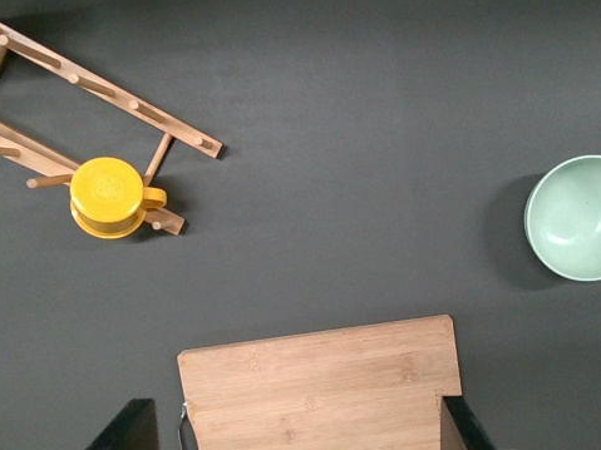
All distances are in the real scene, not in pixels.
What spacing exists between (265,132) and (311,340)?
251 millimetres

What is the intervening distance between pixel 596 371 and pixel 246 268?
0.440 metres

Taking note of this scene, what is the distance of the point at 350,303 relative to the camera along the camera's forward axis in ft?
1.896

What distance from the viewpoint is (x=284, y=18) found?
0.569 m

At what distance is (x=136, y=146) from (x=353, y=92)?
26.3 cm

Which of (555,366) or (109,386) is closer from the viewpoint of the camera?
(555,366)

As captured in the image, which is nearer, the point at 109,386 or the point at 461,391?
the point at 461,391

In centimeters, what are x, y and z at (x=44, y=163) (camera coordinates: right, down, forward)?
(-27.5, -6.6, 54.3)

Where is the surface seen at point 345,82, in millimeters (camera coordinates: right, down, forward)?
(53, -165, 566)

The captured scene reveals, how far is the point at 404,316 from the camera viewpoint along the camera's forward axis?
57.3 cm

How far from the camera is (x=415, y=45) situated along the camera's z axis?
1.828 feet

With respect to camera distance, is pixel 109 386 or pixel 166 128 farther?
pixel 109 386

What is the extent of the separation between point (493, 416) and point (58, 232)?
57.5cm

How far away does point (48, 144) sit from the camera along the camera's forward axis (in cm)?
59.8

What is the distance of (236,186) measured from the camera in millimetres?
583

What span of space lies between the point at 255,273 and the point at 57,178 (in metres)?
0.232

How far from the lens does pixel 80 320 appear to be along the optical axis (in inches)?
23.93

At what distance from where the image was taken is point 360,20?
56.1 centimetres

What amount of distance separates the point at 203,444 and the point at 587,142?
1.911 feet

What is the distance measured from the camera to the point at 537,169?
1.808 ft

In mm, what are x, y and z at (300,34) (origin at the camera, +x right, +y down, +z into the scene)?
(1, -219, 568)
